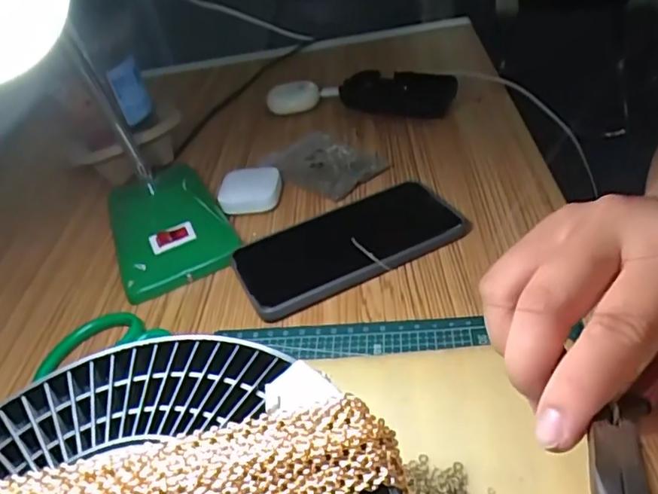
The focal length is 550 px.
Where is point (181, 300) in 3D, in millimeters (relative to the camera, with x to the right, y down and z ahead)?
(-106, 38, 397)

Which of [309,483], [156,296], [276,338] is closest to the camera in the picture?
[309,483]

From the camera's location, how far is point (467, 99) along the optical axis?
524 mm

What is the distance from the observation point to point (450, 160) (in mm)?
533

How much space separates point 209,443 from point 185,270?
288mm

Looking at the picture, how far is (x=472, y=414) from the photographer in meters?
0.257

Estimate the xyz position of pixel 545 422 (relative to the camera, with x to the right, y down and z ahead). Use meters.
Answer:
(0.064, 0.052, 0.164)

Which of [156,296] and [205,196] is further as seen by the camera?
[205,196]

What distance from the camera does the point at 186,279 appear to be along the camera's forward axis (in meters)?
0.408

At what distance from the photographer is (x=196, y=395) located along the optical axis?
150 millimetres

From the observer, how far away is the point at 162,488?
0.409ft

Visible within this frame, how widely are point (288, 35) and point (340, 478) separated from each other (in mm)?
863

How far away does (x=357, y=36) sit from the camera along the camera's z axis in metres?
0.758

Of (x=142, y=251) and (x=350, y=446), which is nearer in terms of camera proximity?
(x=350, y=446)

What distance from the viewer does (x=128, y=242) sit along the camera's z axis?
0.420 metres

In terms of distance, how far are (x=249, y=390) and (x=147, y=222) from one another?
1.046 feet

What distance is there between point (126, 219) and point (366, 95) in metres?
0.276

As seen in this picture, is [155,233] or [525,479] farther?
[155,233]

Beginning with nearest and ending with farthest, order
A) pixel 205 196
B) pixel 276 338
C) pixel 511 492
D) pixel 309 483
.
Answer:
pixel 309 483 → pixel 511 492 → pixel 276 338 → pixel 205 196

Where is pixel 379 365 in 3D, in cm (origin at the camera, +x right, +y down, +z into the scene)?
(2.7, 6.2, 29.1)

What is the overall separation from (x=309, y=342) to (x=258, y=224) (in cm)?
15.9

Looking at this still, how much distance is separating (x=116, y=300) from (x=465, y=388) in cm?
26.5

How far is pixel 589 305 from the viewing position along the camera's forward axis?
17.6 centimetres
